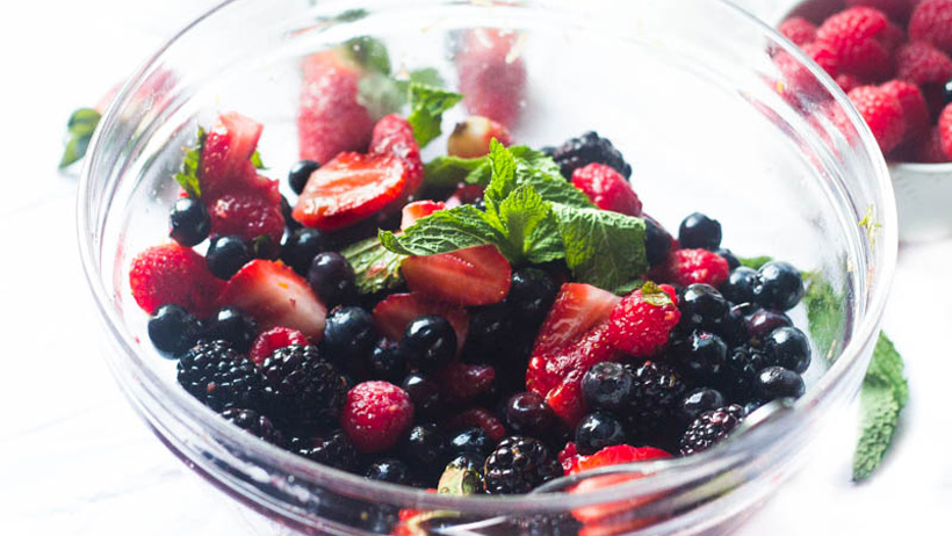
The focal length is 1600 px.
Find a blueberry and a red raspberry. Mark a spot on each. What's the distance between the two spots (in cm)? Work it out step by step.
Blueberry: at (430, 342), depth: about 40.6 cm
Red raspberry: at (173, 280), depth: about 42.4 cm
Difference in the image plane: about 7.0 cm
Depth difference = 42.4 - 40.6 = 1.8 cm
Straight-line distance = sqrt(difference in the image plane^2 + depth difference^2) = sqrt(7.0^2 + 1.8^2) = 7.2 cm
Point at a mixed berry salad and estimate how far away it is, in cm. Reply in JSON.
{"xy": [454, 290], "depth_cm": 41.9}
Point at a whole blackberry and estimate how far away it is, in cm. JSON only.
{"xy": [222, 377], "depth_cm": 38.5}
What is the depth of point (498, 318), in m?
0.417
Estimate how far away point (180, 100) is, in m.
0.456
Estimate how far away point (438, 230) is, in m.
0.414
